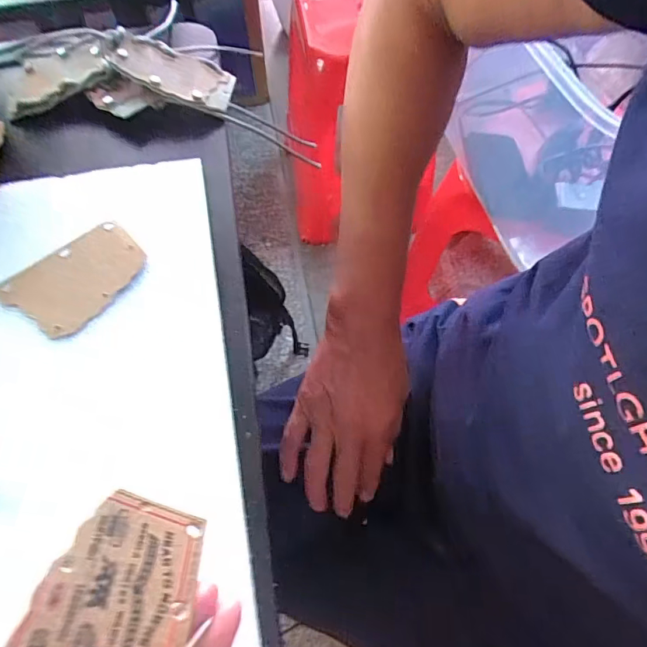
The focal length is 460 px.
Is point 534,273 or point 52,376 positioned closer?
point 52,376

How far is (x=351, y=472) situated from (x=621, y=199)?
27.3cm

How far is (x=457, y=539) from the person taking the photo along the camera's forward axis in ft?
1.09

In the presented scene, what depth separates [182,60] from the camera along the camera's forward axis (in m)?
0.36

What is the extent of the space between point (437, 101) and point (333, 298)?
0.16 metres

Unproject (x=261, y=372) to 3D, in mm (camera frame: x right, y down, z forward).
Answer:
(-145, 114, 1085)

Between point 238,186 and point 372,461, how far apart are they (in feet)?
3.79

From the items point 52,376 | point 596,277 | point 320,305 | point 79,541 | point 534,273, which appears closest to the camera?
point 79,541

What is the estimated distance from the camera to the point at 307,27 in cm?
97.1

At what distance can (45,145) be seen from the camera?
371 millimetres

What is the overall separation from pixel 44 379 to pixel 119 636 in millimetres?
143

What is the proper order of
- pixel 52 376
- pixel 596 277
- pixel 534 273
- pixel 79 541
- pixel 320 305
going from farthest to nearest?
1. pixel 320 305
2. pixel 534 273
3. pixel 52 376
4. pixel 596 277
5. pixel 79 541

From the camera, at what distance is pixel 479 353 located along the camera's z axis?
1.099ft

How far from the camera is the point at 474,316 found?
370mm

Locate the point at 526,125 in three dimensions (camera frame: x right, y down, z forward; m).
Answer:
(0.316, -0.309, 0.720)

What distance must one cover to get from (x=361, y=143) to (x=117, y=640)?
31.2 cm

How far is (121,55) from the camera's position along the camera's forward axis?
34.2 cm

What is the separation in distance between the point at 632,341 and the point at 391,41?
0.22 meters

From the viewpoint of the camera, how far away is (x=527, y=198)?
2.088 feet

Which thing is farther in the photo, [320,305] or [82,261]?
[320,305]

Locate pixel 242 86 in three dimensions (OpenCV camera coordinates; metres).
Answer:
(-0.260, -0.764, 1.489)

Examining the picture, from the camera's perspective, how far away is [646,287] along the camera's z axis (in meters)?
0.18

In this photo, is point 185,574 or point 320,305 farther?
point 320,305
